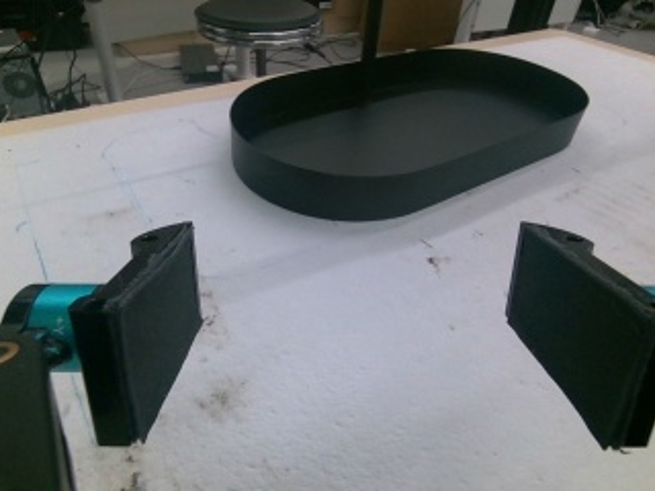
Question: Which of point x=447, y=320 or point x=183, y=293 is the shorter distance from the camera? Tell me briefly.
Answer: Closer: point x=183, y=293

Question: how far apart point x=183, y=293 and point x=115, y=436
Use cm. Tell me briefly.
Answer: Close to 3.1 cm.

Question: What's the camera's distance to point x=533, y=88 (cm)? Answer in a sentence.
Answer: I'd say 40.4 cm.

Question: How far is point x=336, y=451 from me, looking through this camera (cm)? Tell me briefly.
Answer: 15.5 cm, roughly.

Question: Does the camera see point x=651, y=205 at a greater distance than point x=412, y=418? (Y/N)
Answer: Y

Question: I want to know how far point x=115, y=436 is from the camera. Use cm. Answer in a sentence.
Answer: It's 7.3 cm away.

